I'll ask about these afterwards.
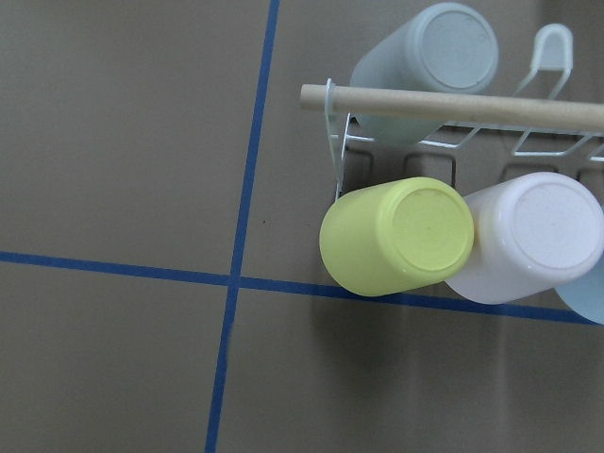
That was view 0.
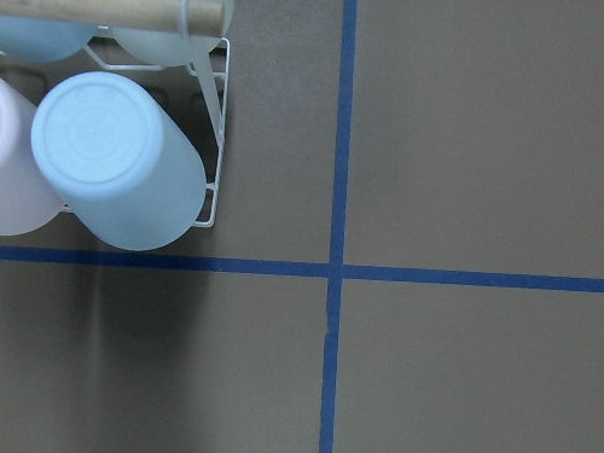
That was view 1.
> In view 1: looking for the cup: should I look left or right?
left
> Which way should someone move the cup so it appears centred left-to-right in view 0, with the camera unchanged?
left
